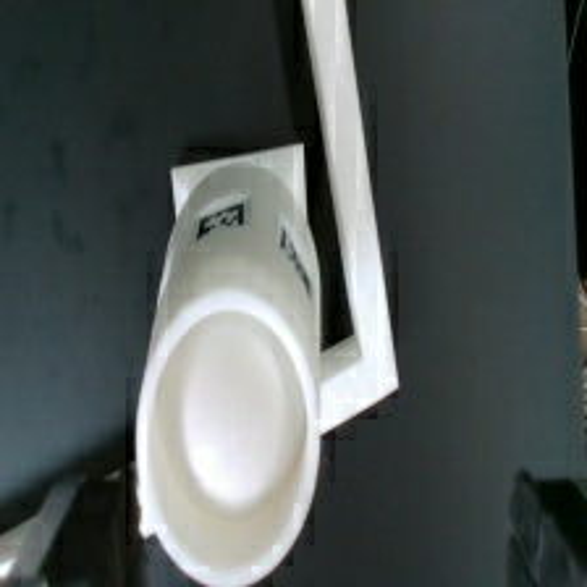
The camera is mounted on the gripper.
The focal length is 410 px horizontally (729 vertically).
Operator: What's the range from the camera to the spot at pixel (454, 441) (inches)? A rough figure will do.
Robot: Approximately 13 inches.
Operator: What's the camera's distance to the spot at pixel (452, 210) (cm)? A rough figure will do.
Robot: I'd say 29 centimeters.
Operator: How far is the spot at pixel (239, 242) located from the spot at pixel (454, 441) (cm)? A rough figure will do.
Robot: My estimate is 23 centimeters.
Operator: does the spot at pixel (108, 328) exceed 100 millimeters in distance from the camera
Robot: yes
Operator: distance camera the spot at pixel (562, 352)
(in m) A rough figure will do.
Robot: Somewhere near 0.32 meters.
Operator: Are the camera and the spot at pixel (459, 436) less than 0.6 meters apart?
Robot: yes
